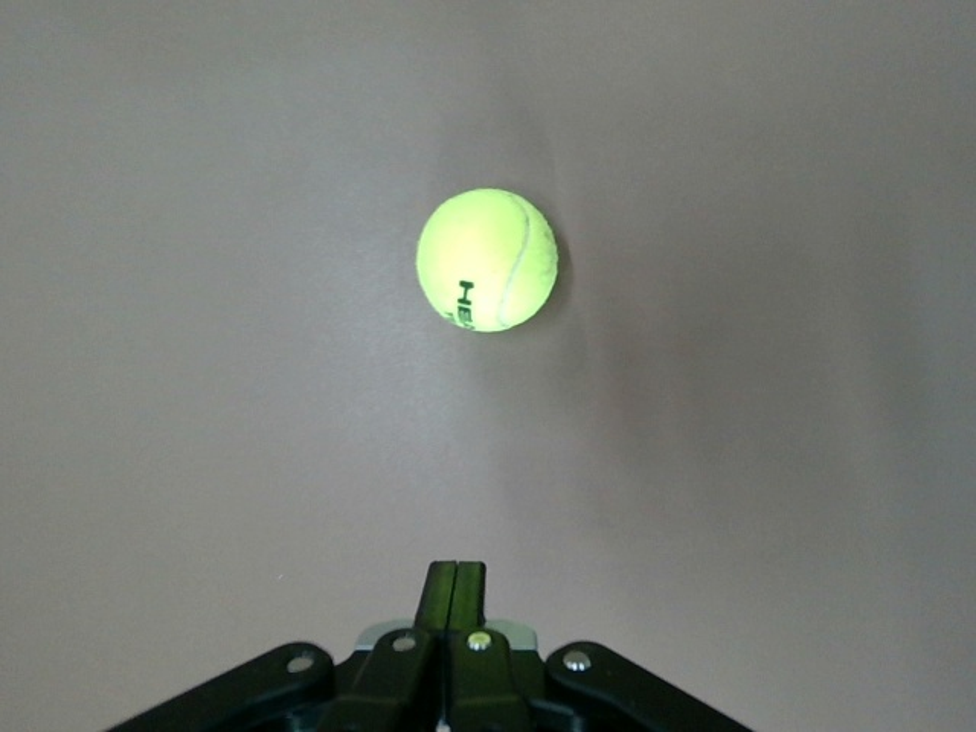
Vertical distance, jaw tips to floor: 16.0 cm
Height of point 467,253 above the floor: 6.0 cm
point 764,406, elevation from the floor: 0.0 cm
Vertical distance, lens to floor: 31.6 cm
